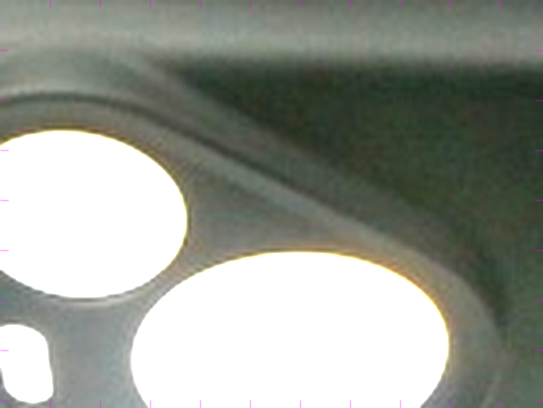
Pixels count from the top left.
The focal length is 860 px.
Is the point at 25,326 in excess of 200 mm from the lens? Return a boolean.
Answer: false
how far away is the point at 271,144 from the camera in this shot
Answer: 69 mm
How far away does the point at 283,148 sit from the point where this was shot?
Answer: 69 mm
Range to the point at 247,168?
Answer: 69 mm
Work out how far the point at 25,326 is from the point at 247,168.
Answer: 28 mm
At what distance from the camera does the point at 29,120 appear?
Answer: 67 mm
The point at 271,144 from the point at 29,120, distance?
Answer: 19 mm
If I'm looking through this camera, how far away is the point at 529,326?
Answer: 82 mm
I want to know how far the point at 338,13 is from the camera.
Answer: 68 mm
